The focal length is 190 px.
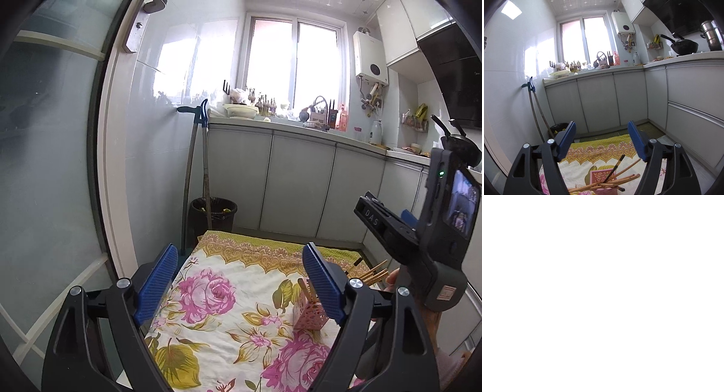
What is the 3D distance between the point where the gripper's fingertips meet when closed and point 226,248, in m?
0.477

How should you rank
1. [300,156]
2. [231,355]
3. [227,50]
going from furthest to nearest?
[227,50], [300,156], [231,355]

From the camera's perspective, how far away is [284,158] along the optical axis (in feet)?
3.541

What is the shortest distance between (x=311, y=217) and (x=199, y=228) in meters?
0.716

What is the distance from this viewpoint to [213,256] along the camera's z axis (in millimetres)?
539

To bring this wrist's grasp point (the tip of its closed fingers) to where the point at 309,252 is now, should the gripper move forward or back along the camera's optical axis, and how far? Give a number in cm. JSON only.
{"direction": "back", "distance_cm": 2.4}

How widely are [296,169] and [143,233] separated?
2.936ft

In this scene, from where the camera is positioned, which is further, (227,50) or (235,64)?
(235,64)

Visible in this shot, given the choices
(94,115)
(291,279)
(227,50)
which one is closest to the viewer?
(94,115)

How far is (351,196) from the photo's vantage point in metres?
1.079

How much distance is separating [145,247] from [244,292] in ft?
1.351

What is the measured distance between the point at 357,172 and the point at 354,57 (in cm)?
128.0

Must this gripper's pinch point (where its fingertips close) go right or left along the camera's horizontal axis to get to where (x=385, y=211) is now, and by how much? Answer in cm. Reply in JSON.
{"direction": "right", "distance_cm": 15.0}

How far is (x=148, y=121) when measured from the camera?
0.519 m

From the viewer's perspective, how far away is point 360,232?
1145mm

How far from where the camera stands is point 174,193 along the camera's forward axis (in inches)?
31.96

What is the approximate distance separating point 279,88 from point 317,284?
6.141 feet

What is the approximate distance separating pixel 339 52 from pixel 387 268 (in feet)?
6.629

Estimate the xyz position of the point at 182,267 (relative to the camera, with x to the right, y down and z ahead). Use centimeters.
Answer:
(-16.8, 20.3, 48.8)

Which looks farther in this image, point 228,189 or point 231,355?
point 228,189

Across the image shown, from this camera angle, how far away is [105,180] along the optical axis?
0.258 metres

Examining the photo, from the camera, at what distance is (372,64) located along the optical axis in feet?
3.418

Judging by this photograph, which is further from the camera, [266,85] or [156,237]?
[266,85]

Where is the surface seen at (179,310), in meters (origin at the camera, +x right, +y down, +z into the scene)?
(-0.136, 0.248, 0.338)

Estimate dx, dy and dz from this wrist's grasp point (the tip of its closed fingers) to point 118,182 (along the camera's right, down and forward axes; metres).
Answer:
(-0.233, -0.063, 0.166)

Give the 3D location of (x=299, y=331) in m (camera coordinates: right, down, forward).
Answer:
(0.127, 0.293, 0.311)

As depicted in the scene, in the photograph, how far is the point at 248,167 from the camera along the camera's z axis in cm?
112.5
